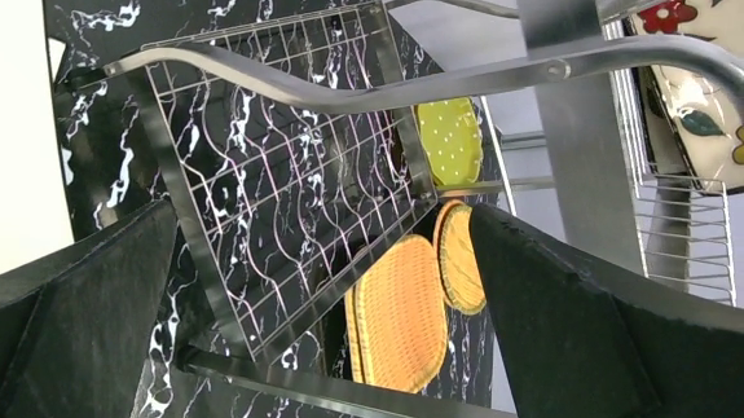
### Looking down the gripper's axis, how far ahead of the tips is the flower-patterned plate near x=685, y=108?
About 22.6 cm.

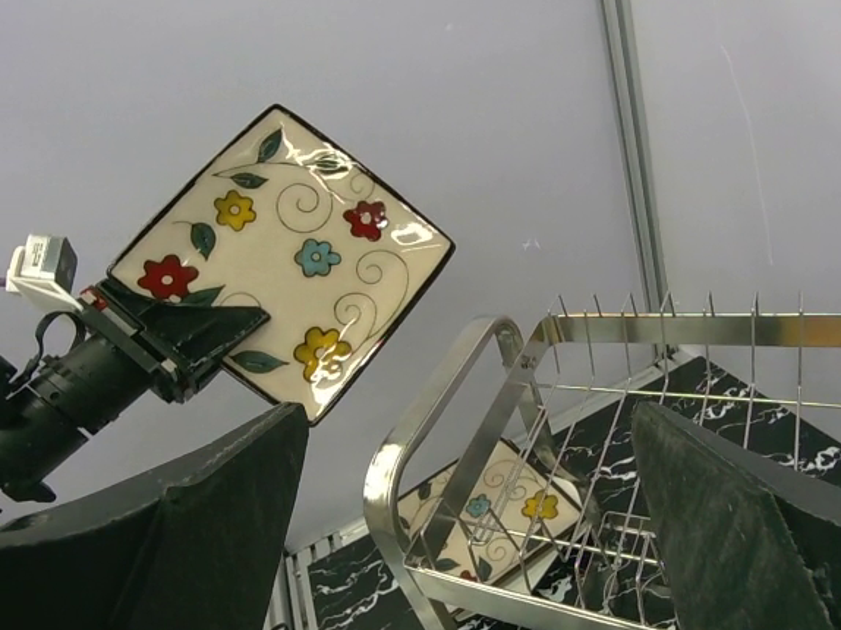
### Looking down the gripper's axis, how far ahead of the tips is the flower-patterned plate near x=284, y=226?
About 32.0 cm.

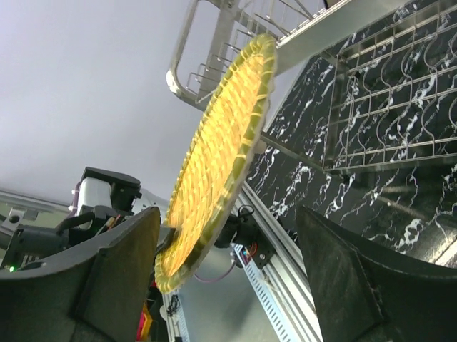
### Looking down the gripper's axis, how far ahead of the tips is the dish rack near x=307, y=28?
About 16.1 cm.

